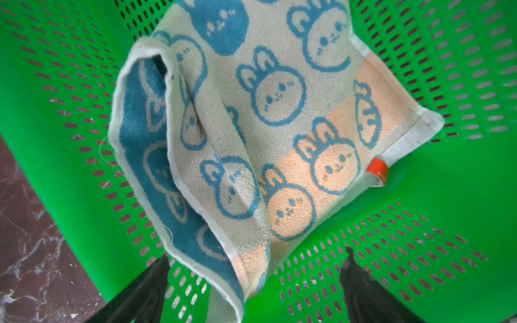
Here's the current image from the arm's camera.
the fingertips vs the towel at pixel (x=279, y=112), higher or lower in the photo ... Lower.
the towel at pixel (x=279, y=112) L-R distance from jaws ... Right: 0.027 m.
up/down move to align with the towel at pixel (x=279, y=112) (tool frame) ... Up: 0.051 m.
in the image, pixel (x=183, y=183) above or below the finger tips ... Above.
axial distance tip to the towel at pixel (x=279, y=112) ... 0.106 m.
